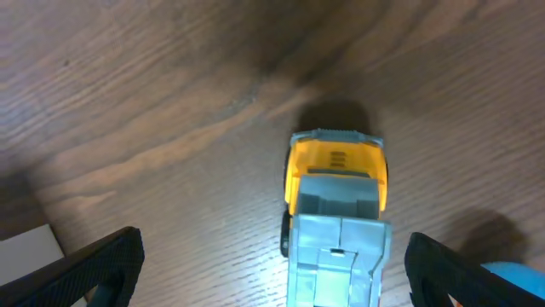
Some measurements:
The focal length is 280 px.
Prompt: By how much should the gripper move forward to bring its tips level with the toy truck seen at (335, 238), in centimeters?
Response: 2.7 cm

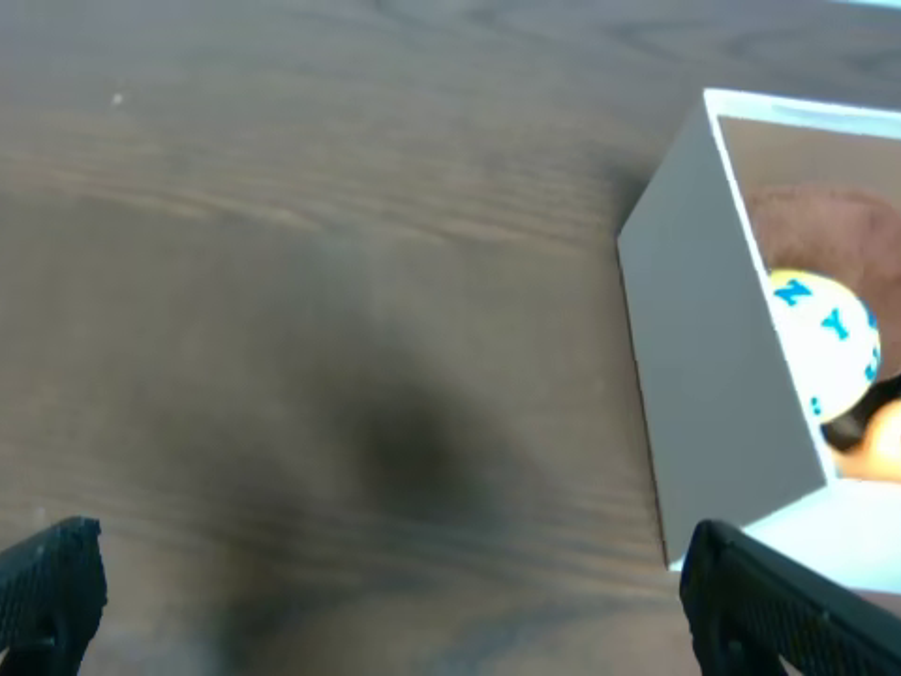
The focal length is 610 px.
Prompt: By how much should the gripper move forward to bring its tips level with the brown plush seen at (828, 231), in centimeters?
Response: 17.9 cm

